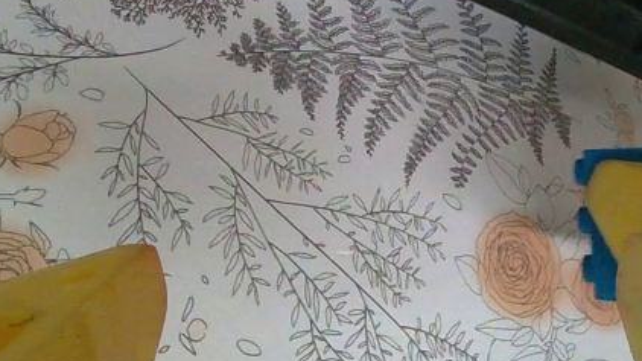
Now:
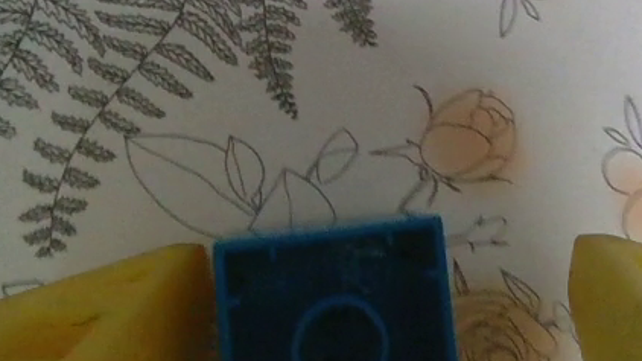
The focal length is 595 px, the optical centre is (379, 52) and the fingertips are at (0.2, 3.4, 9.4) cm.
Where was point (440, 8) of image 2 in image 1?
[592, 141]
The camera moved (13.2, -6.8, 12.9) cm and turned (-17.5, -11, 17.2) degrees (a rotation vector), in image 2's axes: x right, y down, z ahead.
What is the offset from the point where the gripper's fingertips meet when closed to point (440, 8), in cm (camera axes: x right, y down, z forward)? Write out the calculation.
In image 1: (592, 141)
Lens distortion: small
With the camera's turn undone = (592, 141) rotated by (17.5, 11, -17.2) degrees = (727, -134)
Disparity in x = 727 - 440 = 287 px
Pixels from centre = 727 - 379 = 348 px
Depth = (focal length × move right - pixels from centre × move ahead) / disparity = (595 × 13.2 - 348 × 12.9) / 287 = (7854 - 4489.2) / 287 = 3364.8 / 287 = 11.7 cm
Right of the camera = (x - centre x) × depth / focal length = (440 - 379) × 11.7 / 595 = 1.2 cm
Down from the camera = (y - centre y) × depth / focal length = (8 - 52) × 11.7 / 595 = -0.9 cm
From the fingertips = (right, down, depth) - fingertips = (1.2, -0.9, 11.7) - (0.2, 3.4, 9.4) = (1.0, -4.3, 2.3) cm
Between the fingers? no
